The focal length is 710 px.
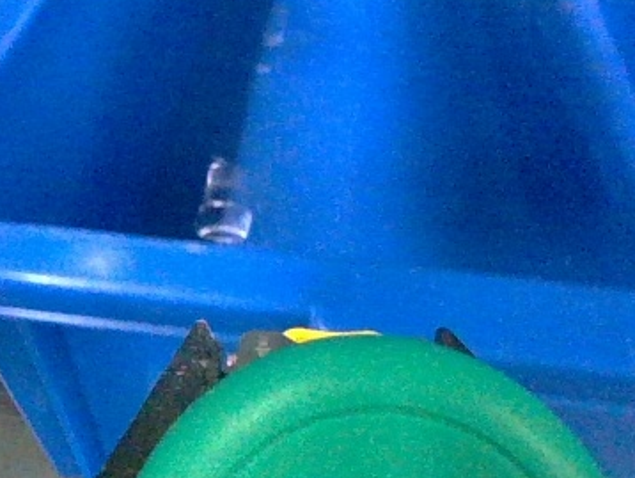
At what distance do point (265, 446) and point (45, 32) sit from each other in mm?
212

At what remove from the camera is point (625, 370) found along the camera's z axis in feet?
0.502

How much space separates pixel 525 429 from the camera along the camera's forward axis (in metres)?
0.066

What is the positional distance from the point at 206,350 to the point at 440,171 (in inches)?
14.83

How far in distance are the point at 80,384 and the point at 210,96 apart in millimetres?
302

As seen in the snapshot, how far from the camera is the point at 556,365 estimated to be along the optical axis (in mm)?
152

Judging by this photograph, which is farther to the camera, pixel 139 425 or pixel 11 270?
pixel 11 270

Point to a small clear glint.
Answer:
[226,199]

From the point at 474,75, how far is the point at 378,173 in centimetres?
13.3

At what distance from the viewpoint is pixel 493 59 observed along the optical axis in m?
0.537

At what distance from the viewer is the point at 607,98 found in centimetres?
51.8

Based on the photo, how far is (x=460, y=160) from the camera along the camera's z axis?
0.463 metres

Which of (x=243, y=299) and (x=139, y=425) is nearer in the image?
(x=139, y=425)

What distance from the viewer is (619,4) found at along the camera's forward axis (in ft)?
1.840

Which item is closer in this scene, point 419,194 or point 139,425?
point 139,425

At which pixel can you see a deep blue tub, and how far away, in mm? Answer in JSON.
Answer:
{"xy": [84, 262], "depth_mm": 158}

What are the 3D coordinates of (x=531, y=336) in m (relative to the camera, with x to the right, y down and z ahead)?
(0.045, 0.020, 0.155)

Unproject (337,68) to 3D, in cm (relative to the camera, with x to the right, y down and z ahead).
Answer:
(1.5, -12.5, 51.4)

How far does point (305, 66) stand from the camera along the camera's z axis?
511mm
